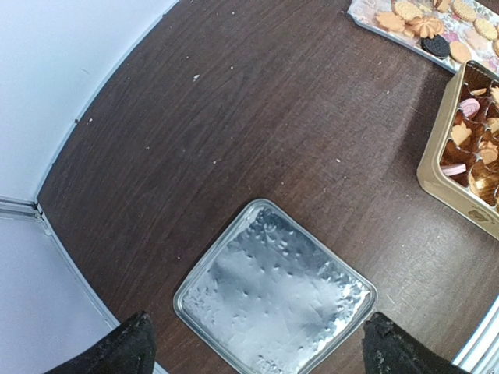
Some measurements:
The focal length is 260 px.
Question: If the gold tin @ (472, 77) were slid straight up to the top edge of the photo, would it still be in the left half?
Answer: no

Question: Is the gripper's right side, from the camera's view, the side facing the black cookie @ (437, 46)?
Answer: yes

